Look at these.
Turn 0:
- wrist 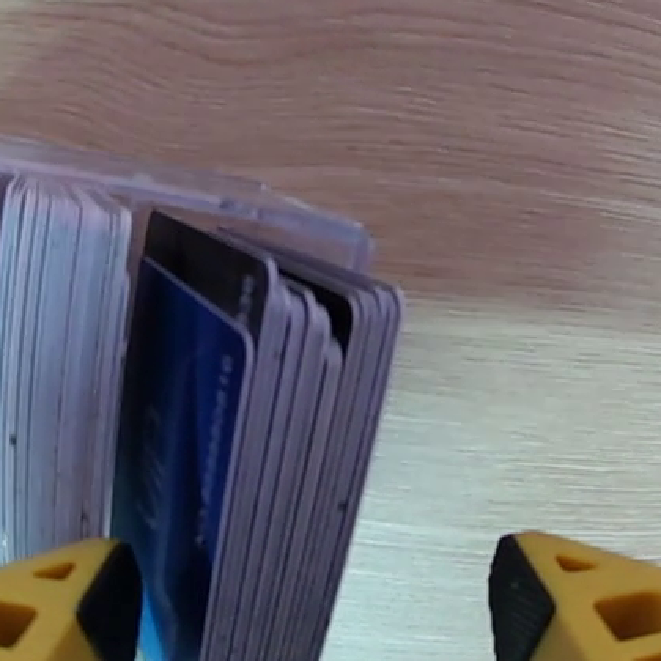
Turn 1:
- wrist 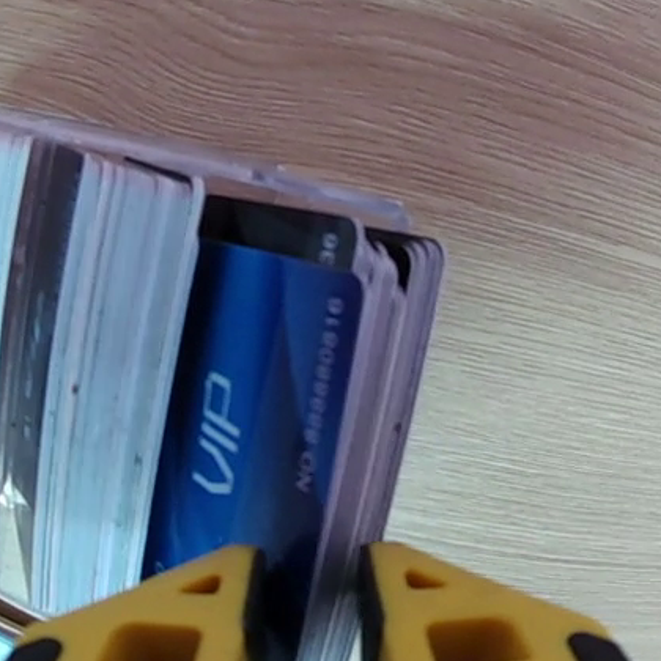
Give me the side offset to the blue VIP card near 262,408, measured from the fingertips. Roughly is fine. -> Left by 9 millimeters.
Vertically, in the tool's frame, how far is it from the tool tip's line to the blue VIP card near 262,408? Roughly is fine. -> Up by 22 millimeters.
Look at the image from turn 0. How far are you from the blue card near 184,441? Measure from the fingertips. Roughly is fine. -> 30 millimeters.
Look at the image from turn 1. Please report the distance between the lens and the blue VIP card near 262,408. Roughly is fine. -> 91 millimeters.
